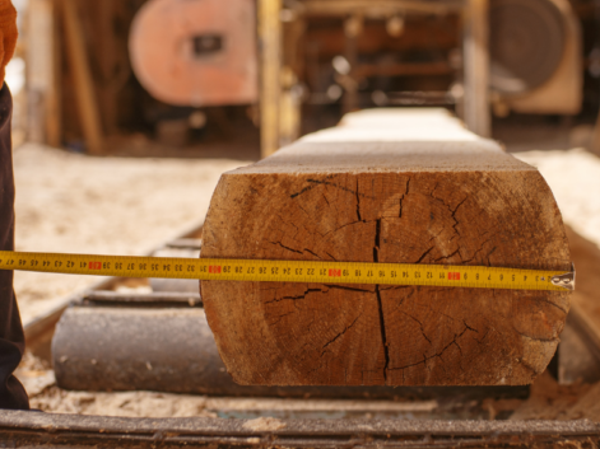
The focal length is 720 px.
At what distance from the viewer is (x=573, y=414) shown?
1.52m

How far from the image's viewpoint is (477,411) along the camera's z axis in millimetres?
1612

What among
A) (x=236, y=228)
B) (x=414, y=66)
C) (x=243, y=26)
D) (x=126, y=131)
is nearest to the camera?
(x=236, y=228)

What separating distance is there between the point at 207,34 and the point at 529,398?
186 inches

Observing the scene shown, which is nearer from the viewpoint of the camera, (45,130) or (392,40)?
(45,130)

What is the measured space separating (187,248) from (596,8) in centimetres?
840

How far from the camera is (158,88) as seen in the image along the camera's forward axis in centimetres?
601

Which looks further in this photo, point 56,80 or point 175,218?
point 56,80

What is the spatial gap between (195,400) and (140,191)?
351cm

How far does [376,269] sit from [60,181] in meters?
4.72

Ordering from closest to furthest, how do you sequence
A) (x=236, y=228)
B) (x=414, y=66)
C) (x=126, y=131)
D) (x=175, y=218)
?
(x=236, y=228), (x=175, y=218), (x=414, y=66), (x=126, y=131)

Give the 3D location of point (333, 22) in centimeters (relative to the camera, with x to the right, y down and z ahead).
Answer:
(46, -276, 970)

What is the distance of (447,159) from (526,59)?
4522 mm

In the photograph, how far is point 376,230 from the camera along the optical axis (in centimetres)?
110

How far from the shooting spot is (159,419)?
1.07 m

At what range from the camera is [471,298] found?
1094 millimetres

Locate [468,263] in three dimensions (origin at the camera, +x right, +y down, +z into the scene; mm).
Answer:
(253, 59, 1072)

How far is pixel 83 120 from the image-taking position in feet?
24.4

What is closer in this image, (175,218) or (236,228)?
(236,228)

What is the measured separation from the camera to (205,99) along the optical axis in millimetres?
5898

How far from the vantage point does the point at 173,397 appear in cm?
180

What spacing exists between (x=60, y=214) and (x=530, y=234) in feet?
11.7

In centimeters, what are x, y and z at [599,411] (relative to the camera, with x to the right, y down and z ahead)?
(63, 40, 149)
